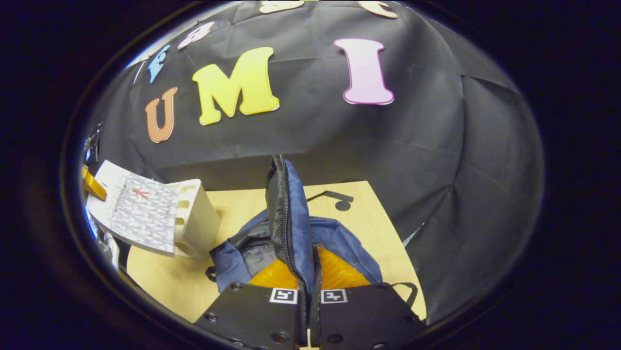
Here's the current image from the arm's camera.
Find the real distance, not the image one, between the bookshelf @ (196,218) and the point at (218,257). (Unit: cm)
Just about 13.8 centimetres.
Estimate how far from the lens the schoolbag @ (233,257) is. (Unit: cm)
35.7 centimetres.
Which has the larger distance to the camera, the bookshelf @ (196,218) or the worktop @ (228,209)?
The worktop is the farther one.
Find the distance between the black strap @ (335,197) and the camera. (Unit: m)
About 0.610 metres from the camera.
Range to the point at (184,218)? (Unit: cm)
The point at (184,218) sits about 34.0 centimetres away.
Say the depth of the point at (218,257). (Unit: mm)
Roughly 354 millimetres.
